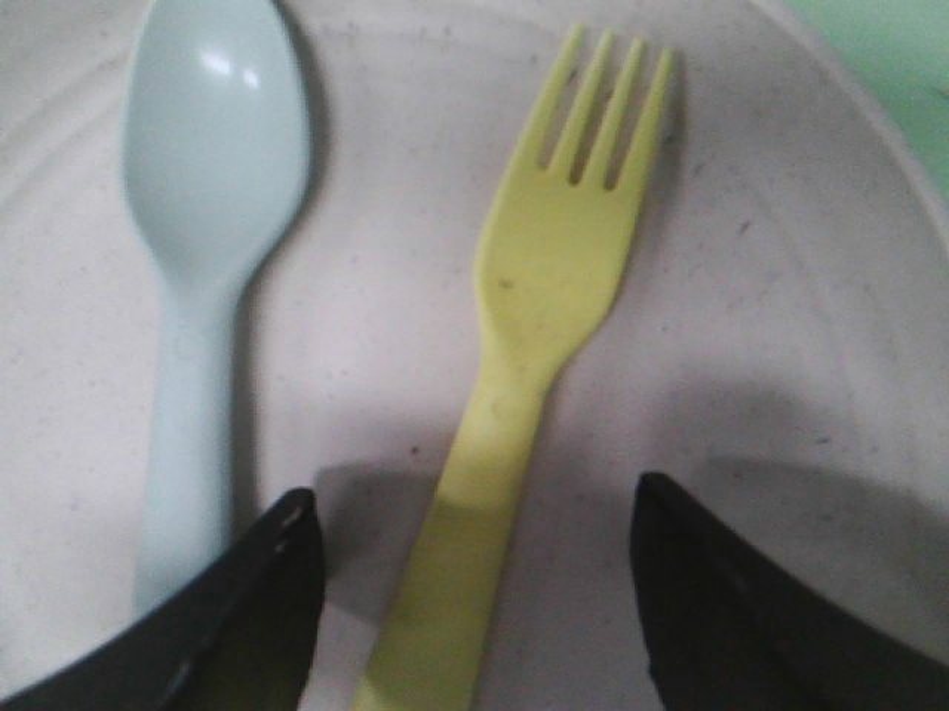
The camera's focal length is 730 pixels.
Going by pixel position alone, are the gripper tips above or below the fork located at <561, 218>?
below

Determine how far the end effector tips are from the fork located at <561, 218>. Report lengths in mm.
54 mm

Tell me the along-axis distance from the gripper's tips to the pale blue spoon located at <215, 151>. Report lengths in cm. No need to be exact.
3 cm

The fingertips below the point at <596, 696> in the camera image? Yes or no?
no

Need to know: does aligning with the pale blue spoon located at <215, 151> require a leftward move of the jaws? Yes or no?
yes

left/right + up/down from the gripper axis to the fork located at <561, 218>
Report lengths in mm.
12 mm to the right, 47 mm up

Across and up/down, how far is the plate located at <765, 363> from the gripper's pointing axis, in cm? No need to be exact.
5 cm to the right, 2 cm up

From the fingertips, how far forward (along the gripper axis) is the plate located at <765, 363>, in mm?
24 mm

